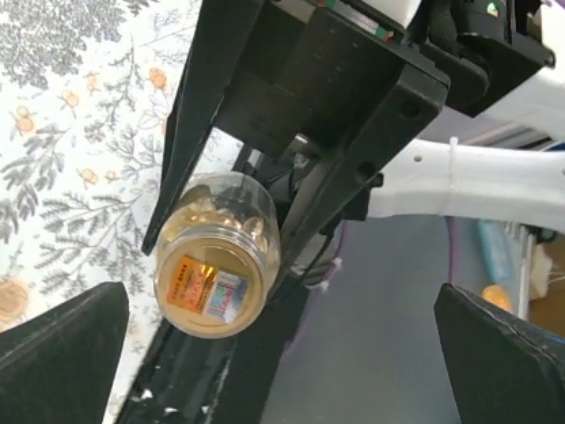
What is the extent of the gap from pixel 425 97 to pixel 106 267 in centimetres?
31.7

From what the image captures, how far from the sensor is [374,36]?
20.2cm

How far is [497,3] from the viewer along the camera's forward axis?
0.292m

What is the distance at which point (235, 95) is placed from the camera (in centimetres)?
25.0

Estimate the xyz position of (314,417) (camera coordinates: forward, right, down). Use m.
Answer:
(0.534, 0.033, 0.209)

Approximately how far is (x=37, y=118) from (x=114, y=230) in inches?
4.22

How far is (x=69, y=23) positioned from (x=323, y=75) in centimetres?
33.9

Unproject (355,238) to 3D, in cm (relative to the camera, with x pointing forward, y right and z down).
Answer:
(64.8, 8.9, 3.3)

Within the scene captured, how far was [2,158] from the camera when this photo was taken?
1.320 feet

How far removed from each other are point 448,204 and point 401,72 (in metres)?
0.267

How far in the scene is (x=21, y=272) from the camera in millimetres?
389

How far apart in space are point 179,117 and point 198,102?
10mm

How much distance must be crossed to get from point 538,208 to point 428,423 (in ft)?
1.126

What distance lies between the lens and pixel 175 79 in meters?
0.530

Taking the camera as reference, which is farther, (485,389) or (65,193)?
(65,193)

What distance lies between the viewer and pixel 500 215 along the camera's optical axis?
1.463ft

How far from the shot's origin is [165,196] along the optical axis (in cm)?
22.6

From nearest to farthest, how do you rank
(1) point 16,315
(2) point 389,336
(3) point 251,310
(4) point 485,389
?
(4) point 485,389
(3) point 251,310
(1) point 16,315
(2) point 389,336

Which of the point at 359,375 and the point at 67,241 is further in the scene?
the point at 359,375

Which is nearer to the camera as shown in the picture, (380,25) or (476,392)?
(476,392)

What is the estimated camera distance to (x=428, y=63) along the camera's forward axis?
20.8cm

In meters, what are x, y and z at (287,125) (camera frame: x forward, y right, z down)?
(0.256, 0.002, -0.041)

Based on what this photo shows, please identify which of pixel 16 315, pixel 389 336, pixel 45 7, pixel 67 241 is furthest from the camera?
pixel 389 336
